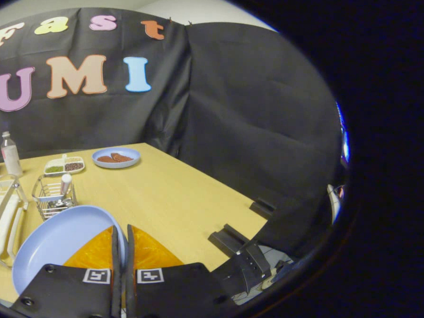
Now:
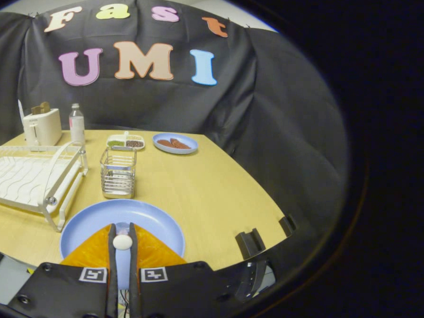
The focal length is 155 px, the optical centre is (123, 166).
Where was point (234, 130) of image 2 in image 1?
[174, 131]
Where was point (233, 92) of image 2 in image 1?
[168, 94]
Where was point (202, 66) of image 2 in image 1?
[135, 73]
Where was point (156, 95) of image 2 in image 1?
[91, 110]
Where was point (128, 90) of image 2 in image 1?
[61, 109]
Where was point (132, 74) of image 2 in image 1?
[64, 92]
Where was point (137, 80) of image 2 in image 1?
[71, 97]
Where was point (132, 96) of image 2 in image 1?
[65, 115]
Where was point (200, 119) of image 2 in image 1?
[139, 127]
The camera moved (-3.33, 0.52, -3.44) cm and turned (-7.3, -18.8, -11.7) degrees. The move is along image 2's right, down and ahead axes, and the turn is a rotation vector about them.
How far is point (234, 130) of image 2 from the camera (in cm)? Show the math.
Same point in image 1: (174, 131)
Lens distortion: too large to triangulate
Depth: about 82.3 cm
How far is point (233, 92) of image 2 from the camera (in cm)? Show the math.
Same point in image 1: (168, 94)
Lens distortion: too large to triangulate
Depth: about 72.0 cm
